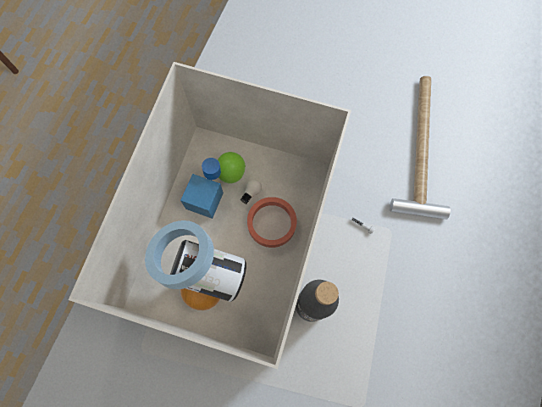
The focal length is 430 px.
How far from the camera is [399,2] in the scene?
1011 mm

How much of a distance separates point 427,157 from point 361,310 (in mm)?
336

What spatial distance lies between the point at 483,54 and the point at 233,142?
60.0cm

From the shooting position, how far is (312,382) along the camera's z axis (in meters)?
0.761

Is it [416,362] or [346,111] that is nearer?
[346,111]

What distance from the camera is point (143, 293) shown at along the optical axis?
804mm

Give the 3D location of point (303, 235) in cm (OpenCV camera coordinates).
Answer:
(6.4, 6.2, 83.9)

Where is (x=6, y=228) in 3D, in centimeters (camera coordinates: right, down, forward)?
(-107.8, 10.2, 174.6)

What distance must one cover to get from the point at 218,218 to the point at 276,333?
0.809ft

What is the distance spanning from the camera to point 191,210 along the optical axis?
2.775 ft

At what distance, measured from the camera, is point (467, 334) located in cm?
78.8

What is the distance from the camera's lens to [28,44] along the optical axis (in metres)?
2.011

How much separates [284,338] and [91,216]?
55.65 inches

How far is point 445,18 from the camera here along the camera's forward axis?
999 mm

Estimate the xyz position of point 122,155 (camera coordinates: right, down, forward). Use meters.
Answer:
(-0.639, -0.206, 1.844)

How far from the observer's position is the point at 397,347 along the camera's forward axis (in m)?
0.780

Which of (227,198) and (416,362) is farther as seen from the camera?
(227,198)

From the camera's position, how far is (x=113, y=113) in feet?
6.250

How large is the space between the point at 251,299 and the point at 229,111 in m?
0.353

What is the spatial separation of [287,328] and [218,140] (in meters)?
0.459

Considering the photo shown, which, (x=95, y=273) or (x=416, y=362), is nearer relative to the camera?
(x=95, y=273)

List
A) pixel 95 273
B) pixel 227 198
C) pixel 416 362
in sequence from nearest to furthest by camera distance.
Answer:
pixel 95 273 < pixel 416 362 < pixel 227 198

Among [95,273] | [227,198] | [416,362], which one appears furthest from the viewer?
[227,198]
